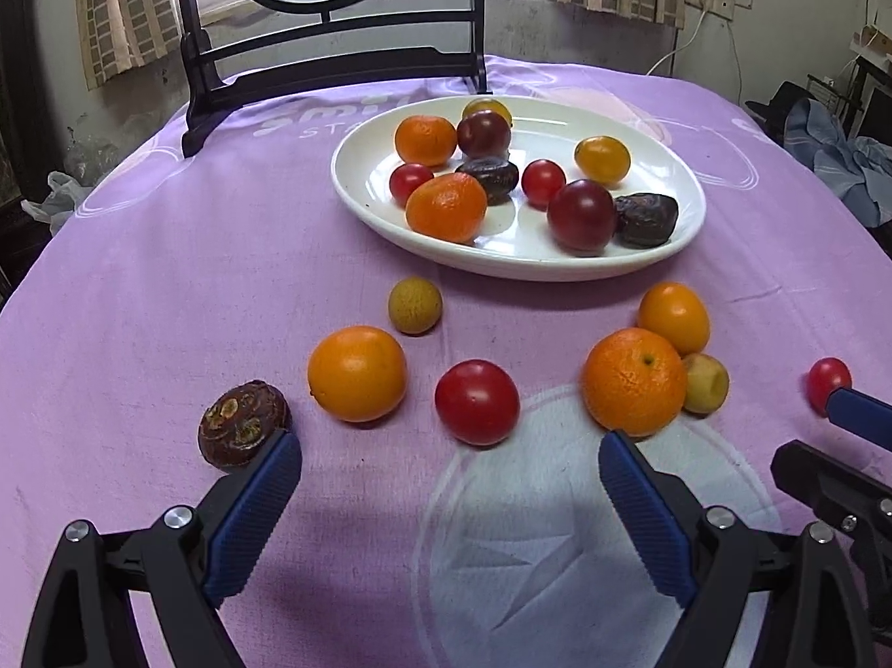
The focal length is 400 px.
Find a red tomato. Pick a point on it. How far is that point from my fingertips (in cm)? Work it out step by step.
Where the fingertips would meet: at (448, 431), depth: about 13.1 cm
Red tomato: at (478, 399), depth: about 14.1 cm
Ahead = object depth - fingertip depth = 14.1 - 13.1 = 1.0 cm
Right of the fingertips: about 1.1 cm
Down from the fingertips: about -0.9 cm
Straight-line distance = sqrt(ahead^2 + right^2 + down^2) = sqrt(1.0^2 + 1.1^2 + (-0.9)^2) = 1.7 cm
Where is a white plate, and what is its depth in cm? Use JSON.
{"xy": [551, 125], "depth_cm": 32.2}
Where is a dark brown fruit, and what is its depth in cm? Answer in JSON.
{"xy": [245, 417], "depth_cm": 13.7}
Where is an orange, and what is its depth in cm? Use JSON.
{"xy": [635, 379], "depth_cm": 13.5}
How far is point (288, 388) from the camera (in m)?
0.169
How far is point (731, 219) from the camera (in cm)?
25.8
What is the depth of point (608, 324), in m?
0.191
